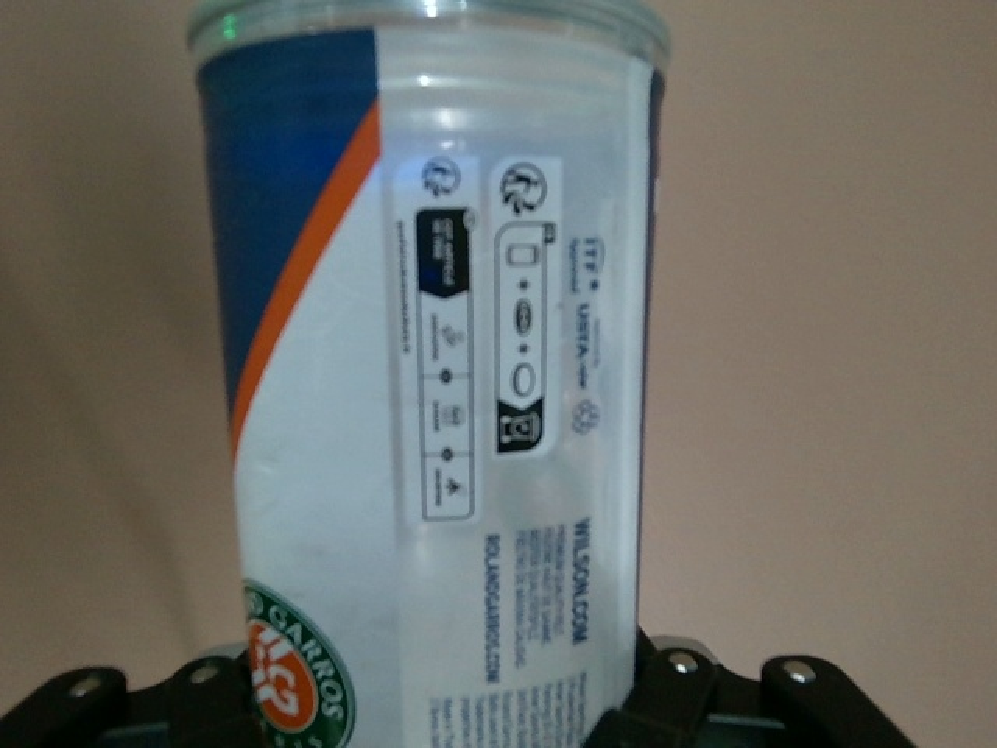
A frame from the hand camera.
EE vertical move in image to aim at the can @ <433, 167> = up
